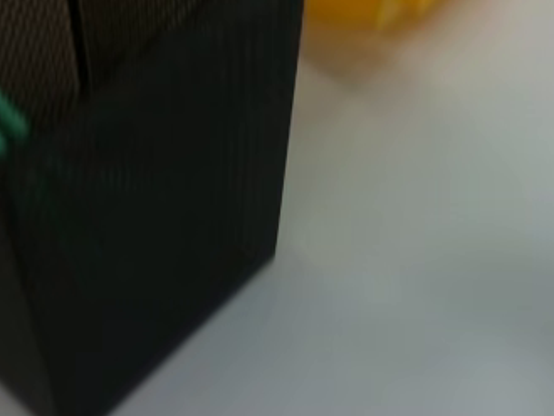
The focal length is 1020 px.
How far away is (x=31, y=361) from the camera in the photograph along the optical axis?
0.206 m

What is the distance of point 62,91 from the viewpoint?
272mm

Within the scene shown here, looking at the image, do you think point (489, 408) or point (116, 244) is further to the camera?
point (489, 408)

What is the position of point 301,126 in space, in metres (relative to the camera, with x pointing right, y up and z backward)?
(0.007, 0.023, -0.293)

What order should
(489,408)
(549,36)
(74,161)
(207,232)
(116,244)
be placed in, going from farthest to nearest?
(549,36) > (489,408) > (207,232) > (116,244) > (74,161)

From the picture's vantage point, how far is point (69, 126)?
155 millimetres

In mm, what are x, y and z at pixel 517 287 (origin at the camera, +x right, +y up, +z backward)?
(63, -21, -268)

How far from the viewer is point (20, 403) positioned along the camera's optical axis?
0.797ft

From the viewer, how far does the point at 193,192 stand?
20.5 cm

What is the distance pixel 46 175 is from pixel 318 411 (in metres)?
0.112

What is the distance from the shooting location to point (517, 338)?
0.260 metres

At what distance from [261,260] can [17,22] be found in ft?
0.273

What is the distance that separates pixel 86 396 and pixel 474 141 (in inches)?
5.29

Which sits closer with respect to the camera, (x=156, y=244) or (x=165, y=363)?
(x=156, y=244)

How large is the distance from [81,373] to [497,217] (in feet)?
0.408

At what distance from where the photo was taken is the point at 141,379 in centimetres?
24.4

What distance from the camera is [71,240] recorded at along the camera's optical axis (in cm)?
17.8

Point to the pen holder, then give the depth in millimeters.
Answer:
(101, 183), 173 millimeters
